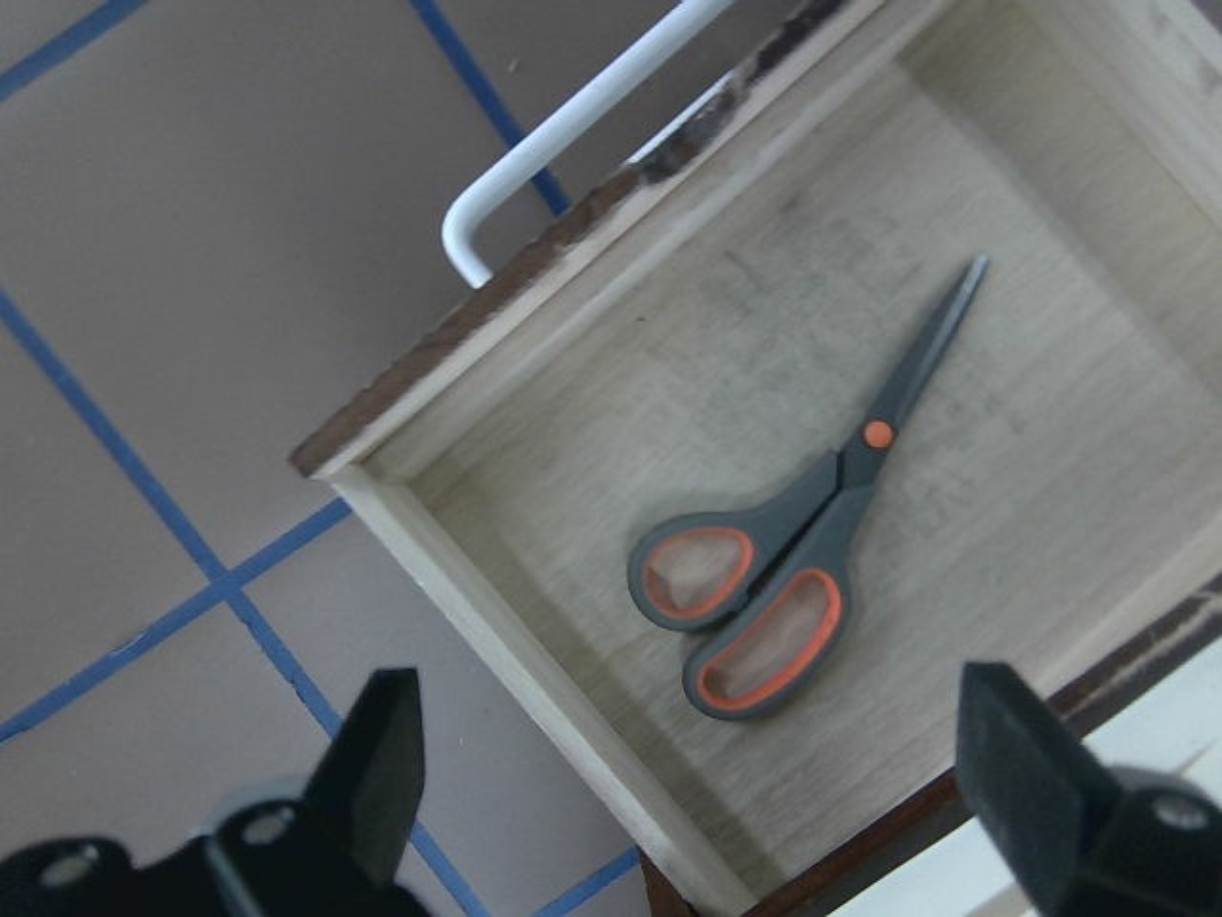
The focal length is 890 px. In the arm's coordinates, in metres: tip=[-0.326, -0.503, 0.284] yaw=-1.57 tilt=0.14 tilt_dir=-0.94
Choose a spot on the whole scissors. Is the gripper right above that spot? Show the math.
Whole scissors: at (766, 564)
Where the gripper would land: (615, 502)
Offset right in the image ≈ 0.054 m
Offset up in the image ≈ -0.022 m
Image right, in the arm's axes = (cos(yaw), sin(yaw)) = (cos(-1.57), sin(-1.57)) = (0.001, -1.000)
Image up, in the arm's axes = (-sin(yaw), cos(yaw)) = (1.000, 0.001)
Move = offset right × image right + offset up × image up = 0.054 × (0.001, -1.000) + (-0.022) × (1.000, 0.001) = (-0.022, -0.054) m
New position = tip + move = (-0.326, -0.503) + (-0.022, -0.054) = (-0.348, -0.557) m
Length of the move = √((-0.022)² + (-0.054)²) = 0.058 m
Lined up (within 0.02 m)? 0.058 ≥ 0.02, so no
